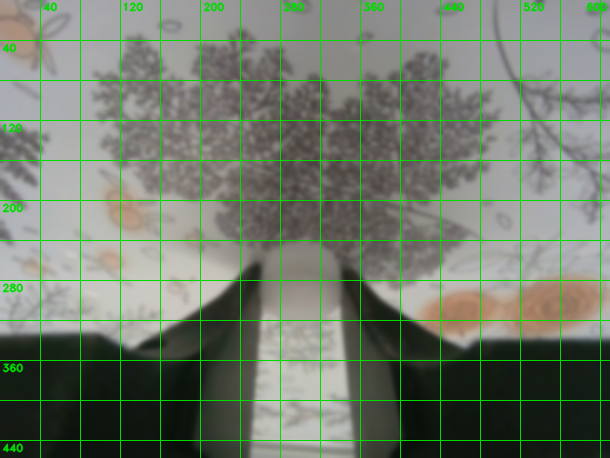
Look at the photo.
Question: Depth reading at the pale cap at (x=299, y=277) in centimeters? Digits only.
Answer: 13

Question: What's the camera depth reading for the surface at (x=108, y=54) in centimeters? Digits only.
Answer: 10

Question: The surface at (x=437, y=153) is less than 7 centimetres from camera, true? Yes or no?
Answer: No.

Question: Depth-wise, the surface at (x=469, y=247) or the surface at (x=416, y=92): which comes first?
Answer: surface at (x=416, y=92)

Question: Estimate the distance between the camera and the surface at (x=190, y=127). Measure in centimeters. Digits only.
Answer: 11

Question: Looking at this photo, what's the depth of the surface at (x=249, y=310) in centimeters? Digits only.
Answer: 11

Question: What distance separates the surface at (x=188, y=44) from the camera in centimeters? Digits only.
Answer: 10

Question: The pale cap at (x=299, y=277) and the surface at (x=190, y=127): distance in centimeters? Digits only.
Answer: 6

